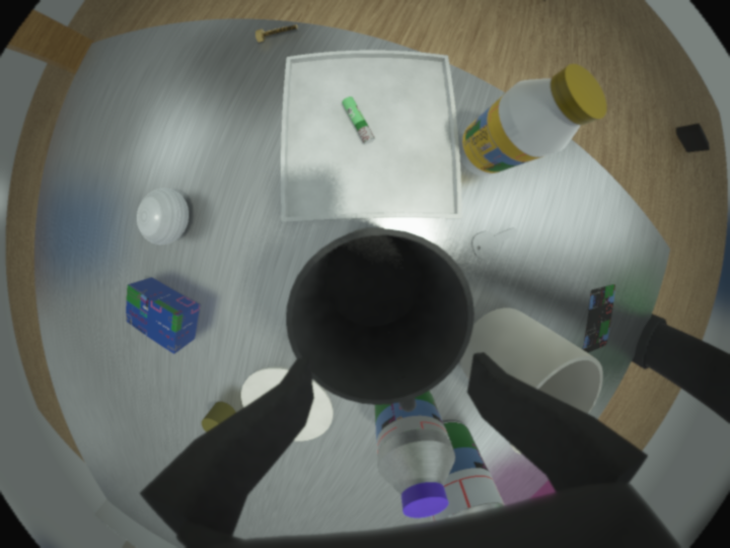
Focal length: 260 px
Question: Figure out the distance from the fingertips to the mug @ (536, 357).
A: 23.7 cm B: 10.8 cm C: 4.9 cm
Answer: B: 10.8 cm

Question: Lining up with the bottle @ (531, 121) — what's the left/right and up/down move for the gripper?
A: 7.6 cm right / 12.5 cm up B: 7.6 cm left / 12.5 cm down C: 7.6 cm right / 12.5 cm down D: 7.6 cm left / 12.5 cm up
Answer: A: 7.6 cm right / 12.5 cm up

Question: find the forward offset of the can @ (467, 477) from the fingertips along the gripper's pointing direction
A: 15.7 cm B: 3.9 cm C: 7.9 cm
Answer: B: 3.9 cm

Question: State the lateral offset of the bottle @ (415, 455) with respect to the gripper tips.
A: 2.1 cm right B: 2.1 cm left
Answer: A: 2.1 cm right

Question: How far is the ball from the tool's pointing line, up or down, in the wrist camera image?
A: 8.1 cm down B: 8.1 cm up
Answer: B: 8.1 cm up

